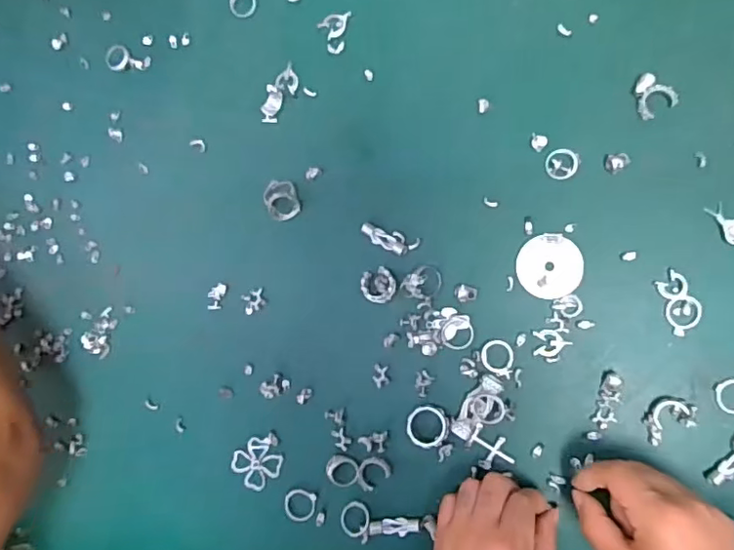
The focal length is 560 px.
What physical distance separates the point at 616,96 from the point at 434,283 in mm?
173

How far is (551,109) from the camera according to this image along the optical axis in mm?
373

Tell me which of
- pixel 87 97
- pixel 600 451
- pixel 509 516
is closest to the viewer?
pixel 509 516

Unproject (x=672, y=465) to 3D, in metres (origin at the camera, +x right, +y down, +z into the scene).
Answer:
(0.194, 0.121, 0.347)

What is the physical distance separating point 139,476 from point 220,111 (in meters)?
0.282

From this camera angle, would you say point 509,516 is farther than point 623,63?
No

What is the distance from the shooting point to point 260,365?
41.1cm

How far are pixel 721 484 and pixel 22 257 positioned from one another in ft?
1.718

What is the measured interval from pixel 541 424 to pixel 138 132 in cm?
36.6

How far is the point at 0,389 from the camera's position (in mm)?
346

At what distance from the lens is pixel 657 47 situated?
0.364m

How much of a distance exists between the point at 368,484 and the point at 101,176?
1.014ft

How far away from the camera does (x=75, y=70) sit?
1.466ft

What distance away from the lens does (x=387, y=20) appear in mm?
400

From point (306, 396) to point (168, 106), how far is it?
0.245m

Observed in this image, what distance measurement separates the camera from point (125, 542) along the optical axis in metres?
0.427

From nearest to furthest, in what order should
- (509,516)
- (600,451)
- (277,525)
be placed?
(509,516)
(600,451)
(277,525)

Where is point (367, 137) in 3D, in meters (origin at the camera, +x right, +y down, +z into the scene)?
(0.001, -0.099, 0.402)

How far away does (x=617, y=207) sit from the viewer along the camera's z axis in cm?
36.3

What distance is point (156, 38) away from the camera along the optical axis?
436 mm

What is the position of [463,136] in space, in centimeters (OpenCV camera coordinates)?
(6.7, -9.7, 38.6)

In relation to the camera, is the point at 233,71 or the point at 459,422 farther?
the point at 233,71

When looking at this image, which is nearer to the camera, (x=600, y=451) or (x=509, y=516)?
(x=509, y=516)
